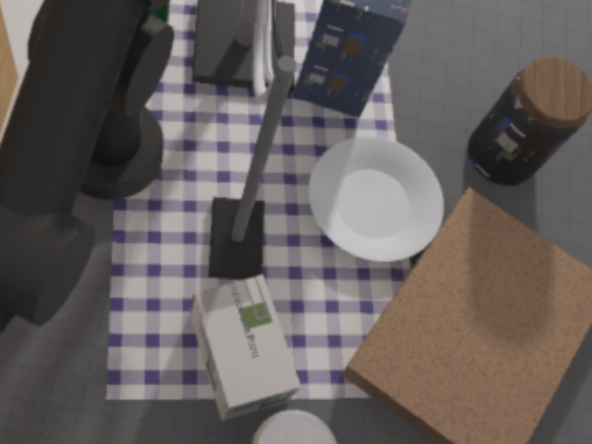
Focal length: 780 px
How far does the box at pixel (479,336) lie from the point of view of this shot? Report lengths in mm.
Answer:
~804 millimetres
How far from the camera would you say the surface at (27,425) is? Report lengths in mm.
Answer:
~720 millimetres
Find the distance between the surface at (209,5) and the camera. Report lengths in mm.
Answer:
~936 millimetres
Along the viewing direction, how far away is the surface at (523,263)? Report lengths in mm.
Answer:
~847 millimetres
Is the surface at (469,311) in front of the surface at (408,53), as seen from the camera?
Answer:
Yes
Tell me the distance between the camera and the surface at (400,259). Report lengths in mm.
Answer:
~838 millimetres
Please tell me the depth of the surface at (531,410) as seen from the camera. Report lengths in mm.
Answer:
~781 millimetres
